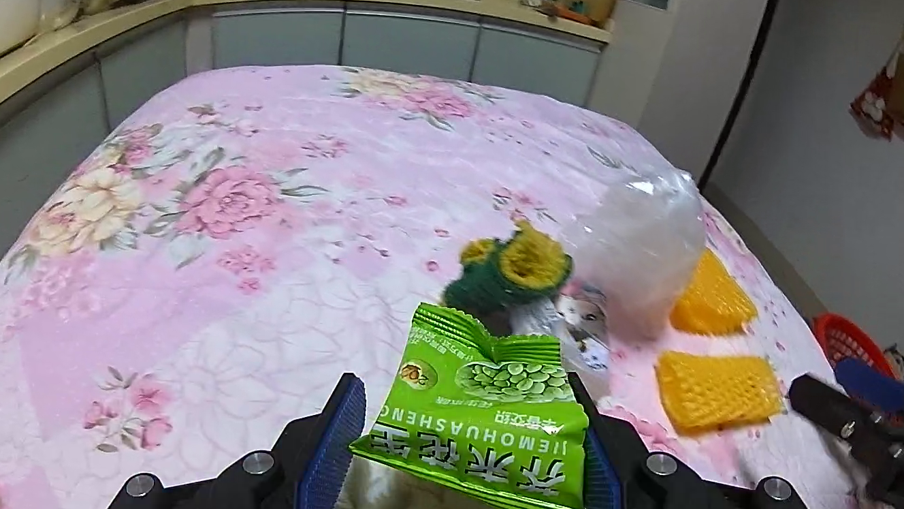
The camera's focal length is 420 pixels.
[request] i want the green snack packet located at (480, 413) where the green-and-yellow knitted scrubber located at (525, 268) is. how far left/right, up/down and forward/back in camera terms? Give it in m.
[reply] Right by 0.024 meters, up by 0.036 meters, forward by 0.085 meters.
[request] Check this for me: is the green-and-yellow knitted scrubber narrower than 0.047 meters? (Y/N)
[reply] Y.
